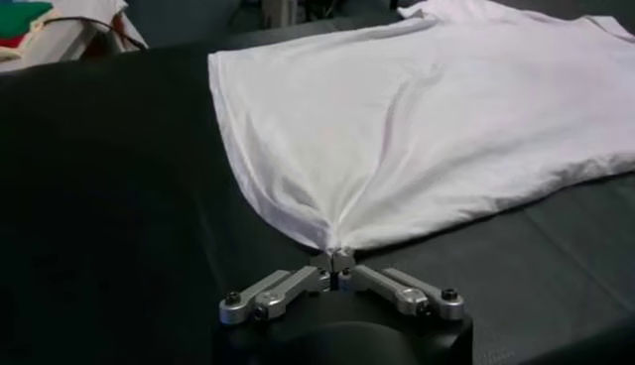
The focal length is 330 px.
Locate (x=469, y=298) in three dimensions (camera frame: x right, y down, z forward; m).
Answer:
(0.098, 0.074, 0.209)

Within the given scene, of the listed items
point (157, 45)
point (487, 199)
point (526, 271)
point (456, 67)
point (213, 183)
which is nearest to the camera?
point (526, 271)

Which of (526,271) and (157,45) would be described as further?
(157,45)

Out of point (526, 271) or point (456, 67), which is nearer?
point (526, 271)

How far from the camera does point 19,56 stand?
1.798 ft

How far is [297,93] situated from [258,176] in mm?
142

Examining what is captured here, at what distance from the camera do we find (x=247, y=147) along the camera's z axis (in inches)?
12.55

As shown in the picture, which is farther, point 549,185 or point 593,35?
point 593,35

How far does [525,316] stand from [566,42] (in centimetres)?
43.0

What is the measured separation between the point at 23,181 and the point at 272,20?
2.662m

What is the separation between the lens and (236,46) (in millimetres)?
524

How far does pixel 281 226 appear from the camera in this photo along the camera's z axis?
0.265 metres

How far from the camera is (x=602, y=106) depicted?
0.335m

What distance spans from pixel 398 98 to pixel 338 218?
17.2 centimetres

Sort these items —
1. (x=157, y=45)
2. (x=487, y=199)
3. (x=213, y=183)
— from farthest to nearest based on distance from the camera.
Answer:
1. (x=157, y=45)
2. (x=213, y=183)
3. (x=487, y=199)

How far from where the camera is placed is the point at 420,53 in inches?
17.46

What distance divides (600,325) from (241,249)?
23.6 cm

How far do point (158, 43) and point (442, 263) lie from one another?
3279 millimetres

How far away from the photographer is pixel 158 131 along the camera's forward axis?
14.49 inches

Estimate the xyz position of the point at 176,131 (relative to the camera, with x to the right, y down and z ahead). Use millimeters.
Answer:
(-159, -58, 366)

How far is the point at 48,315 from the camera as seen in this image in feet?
0.726

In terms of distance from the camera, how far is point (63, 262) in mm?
251

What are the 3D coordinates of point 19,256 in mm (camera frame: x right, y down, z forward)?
(-238, 58, 258)
